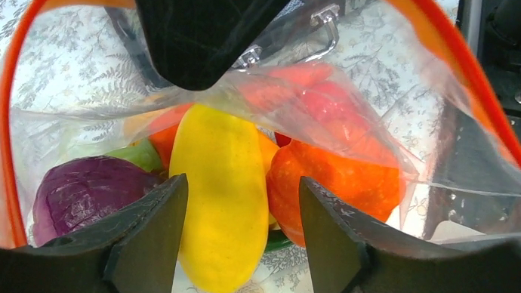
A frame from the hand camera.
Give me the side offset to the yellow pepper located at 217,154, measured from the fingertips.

13 millimeters left.

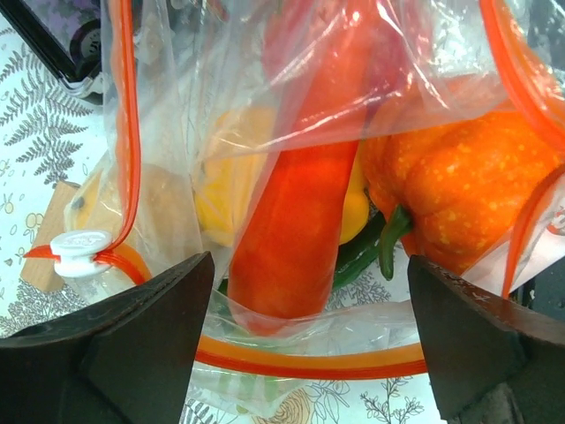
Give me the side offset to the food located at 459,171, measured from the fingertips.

49 millimeters right.

